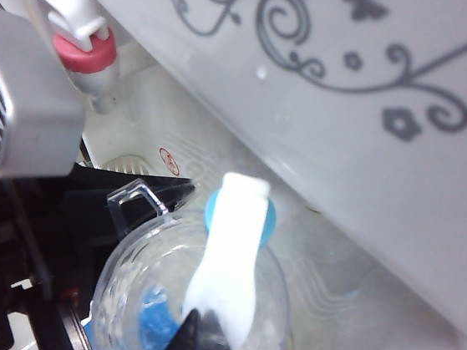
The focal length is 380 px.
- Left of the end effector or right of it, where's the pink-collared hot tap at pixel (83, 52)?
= left
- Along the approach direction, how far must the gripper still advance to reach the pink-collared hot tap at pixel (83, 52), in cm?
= 9.7
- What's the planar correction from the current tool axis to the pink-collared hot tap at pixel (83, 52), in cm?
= left 5.6, up 3.8
